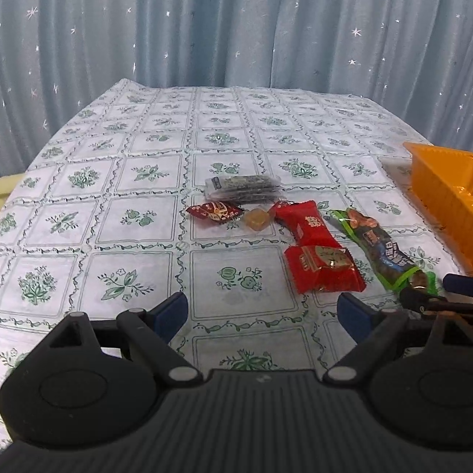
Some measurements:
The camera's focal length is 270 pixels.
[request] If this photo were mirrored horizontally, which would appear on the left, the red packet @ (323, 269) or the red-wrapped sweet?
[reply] the red packet
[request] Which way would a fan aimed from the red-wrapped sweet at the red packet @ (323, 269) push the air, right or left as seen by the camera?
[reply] right
